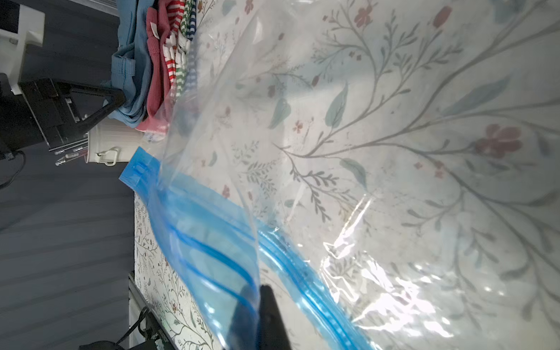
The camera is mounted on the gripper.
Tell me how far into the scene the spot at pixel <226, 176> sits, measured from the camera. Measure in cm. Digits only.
28.9

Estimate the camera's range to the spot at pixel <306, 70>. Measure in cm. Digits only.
19.9

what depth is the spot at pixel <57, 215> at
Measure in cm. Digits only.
55.2

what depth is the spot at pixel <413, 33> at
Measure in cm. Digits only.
14.4

